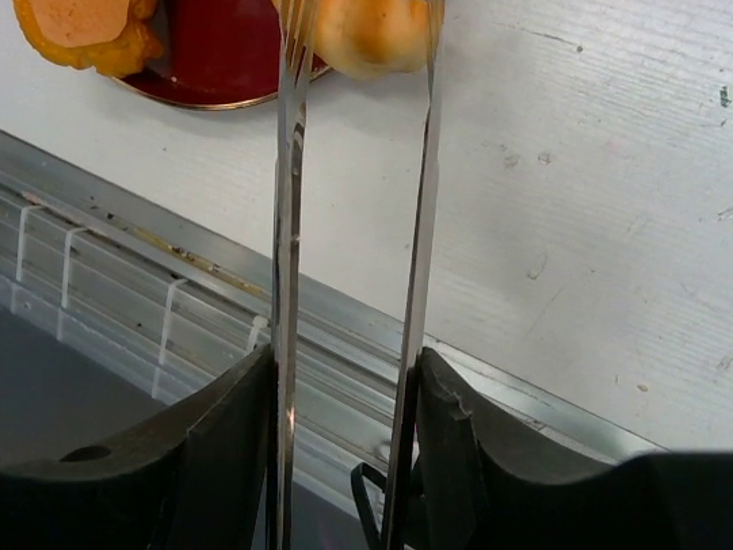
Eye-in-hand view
Q1. Hey, which is nearer the camera, the surface at (609, 394) or the surface at (572, 455)?
A1. the surface at (572, 455)

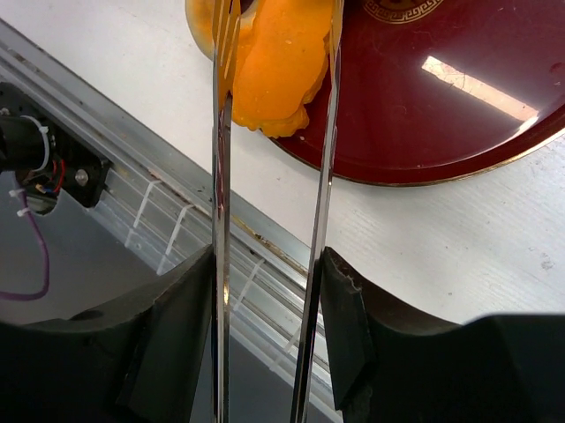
Q2. Hey, which is nearer the camera, the surface at (35, 85) or the surface at (515, 46)?
A2. the surface at (515, 46)

